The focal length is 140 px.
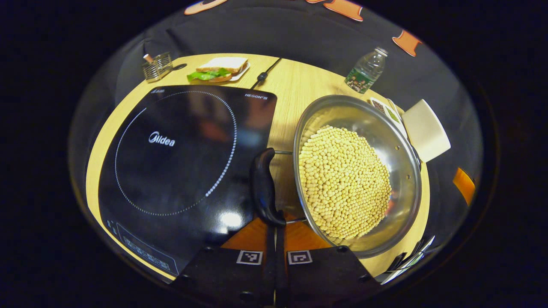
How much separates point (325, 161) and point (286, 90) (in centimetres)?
20.1

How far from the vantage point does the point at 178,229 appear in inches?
3.53

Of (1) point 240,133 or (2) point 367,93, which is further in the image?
(2) point 367,93

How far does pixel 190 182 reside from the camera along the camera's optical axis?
4.50 inches

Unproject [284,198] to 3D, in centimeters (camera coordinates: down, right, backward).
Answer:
(5.9, 1.3, -16.1)

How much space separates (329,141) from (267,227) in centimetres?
16.5

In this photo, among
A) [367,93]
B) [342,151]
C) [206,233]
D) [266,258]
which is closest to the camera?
[266,258]

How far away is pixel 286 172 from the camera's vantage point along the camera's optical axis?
17.8 centimetres

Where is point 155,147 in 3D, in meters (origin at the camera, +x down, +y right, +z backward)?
(-0.012, -0.141, -0.119)

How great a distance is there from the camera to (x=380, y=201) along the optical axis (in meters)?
0.171

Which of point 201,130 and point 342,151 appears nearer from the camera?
point 201,130

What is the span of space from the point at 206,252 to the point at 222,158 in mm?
100

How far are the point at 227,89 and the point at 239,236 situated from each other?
21.2 centimetres

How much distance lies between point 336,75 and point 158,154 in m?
0.557

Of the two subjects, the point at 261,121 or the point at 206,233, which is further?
the point at 261,121

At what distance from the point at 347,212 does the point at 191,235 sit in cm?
19.2

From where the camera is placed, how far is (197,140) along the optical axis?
13.6 cm

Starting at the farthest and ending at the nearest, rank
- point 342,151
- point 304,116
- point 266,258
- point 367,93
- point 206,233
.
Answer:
point 367,93
point 342,151
point 304,116
point 206,233
point 266,258

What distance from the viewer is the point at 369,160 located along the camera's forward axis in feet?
0.670

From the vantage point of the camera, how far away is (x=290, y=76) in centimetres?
30.9

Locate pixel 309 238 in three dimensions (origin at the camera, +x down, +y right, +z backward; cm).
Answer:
(7.0, 2.7, -8.3)

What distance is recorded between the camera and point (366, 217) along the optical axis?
0.154m

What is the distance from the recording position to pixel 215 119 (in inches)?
5.96
